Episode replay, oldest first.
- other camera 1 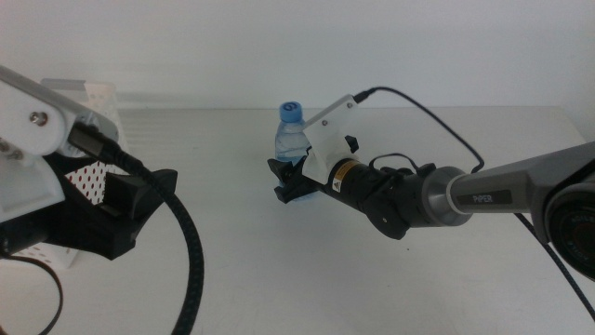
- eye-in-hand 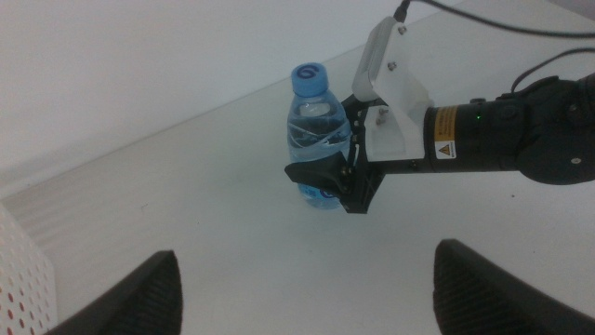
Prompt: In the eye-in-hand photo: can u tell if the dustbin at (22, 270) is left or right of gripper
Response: left

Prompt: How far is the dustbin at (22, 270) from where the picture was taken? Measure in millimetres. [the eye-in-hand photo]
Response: 394 mm

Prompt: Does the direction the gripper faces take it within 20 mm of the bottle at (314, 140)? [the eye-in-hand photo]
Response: no

